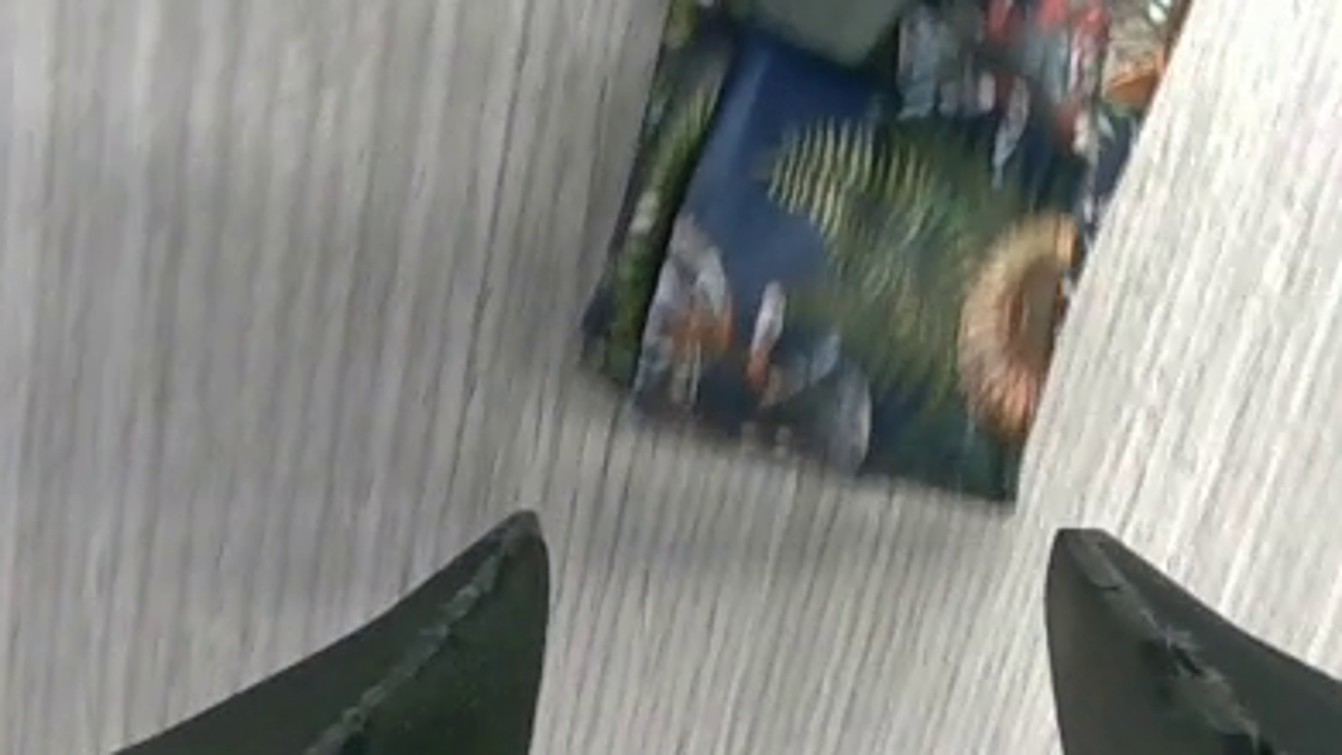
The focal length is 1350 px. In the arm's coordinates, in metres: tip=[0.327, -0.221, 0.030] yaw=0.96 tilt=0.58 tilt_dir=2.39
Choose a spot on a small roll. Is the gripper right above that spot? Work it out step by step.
Small roll: at (856, 283)
Spot straight below the gripper: (799, 496)
Error right in the image ≈ 0.004 m
Error up in the image ≈ 0.033 m
Image right, in the arm's axes = (cos(yaw), sin(yaw)) = (cos(0.96), sin(0.96)) = (0.574, 0.819)
Image up, in the arm's axes = (-sin(yaw), cos(yaw)) = (-0.819, 0.574)
Move = error right * image right + error up * image up = 0.004 * (0.574, 0.819) + 0.033 * (-0.819, 0.574) = (-0.025, 0.022) m
New position = tip + move = (0.327, -0.221) + (-0.025, 0.022) = (0.302, -0.199) m
Distance to move = sqrt((-0.025)^2 + 0.022^2) = 0.033 m
Lined up (within 0.02 m)? 0.033 >= 0.02, so no
